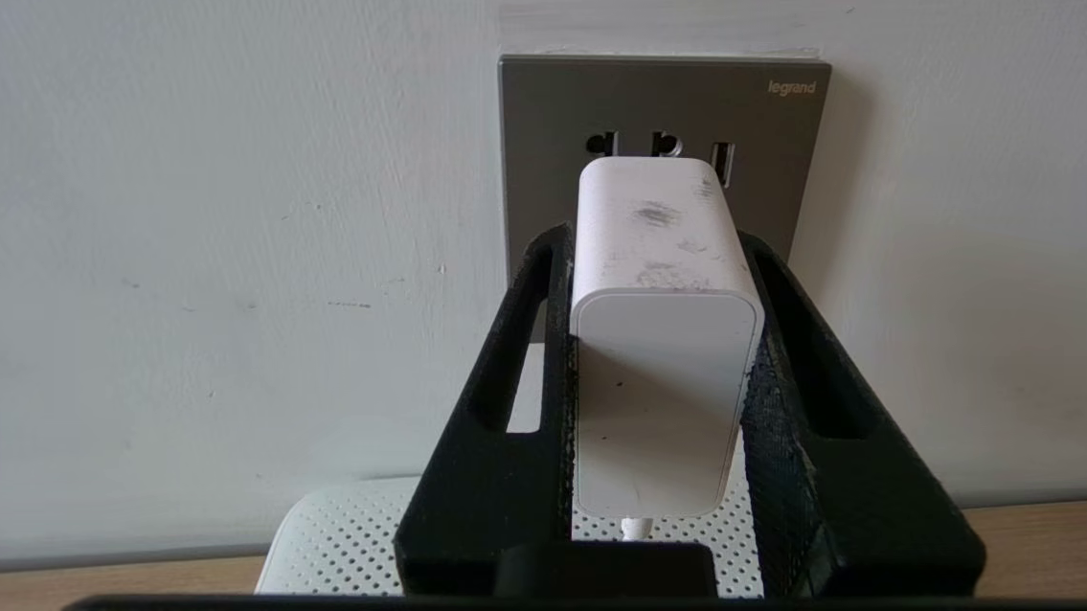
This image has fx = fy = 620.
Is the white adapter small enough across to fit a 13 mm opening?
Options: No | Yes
No
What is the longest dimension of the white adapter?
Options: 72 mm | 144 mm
72 mm
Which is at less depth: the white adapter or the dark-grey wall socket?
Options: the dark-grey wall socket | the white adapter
the white adapter
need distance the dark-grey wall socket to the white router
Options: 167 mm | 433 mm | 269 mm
167 mm
